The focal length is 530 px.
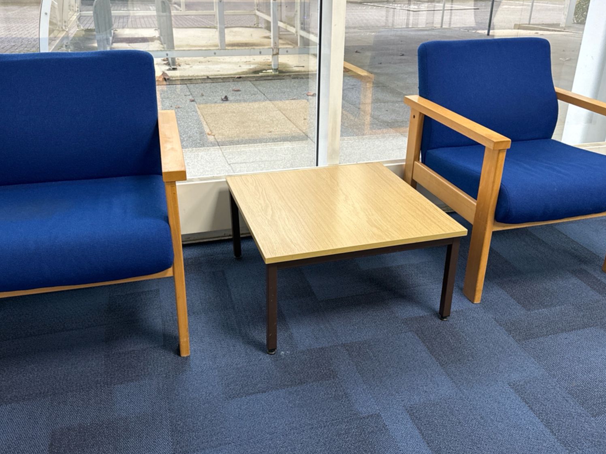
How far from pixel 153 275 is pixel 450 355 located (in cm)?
93

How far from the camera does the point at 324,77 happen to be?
2.24 metres

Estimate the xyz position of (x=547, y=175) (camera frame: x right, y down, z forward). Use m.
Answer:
(0.84, -0.18, 1.83)

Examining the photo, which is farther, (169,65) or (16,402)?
(169,65)

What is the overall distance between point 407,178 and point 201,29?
105 centimetres

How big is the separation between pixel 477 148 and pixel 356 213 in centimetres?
70

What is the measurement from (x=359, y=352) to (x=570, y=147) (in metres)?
1.28

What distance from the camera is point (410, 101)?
6.93ft

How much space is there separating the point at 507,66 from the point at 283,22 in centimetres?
95

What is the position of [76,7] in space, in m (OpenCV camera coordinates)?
(-0.84, -0.81, 1.95)

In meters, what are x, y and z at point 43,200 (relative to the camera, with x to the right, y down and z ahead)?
(-0.78, -0.08, 1.61)

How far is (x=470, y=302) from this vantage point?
194 cm

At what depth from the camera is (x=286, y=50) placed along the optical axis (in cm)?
227

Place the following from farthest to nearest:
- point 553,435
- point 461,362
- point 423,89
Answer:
point 423,89 → point 461,362 → point 553,435

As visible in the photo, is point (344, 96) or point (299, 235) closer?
point (299, 235)

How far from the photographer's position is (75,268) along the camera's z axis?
1363 mm

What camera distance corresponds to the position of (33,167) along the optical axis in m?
1.76

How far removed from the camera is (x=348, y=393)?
4.99 ft

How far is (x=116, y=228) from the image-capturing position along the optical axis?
4.59 ft

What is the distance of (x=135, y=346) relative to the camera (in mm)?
1701

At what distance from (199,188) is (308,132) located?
1.92ft

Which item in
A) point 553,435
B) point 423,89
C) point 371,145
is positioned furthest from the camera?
point 371,145

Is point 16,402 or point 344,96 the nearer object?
point 16,402
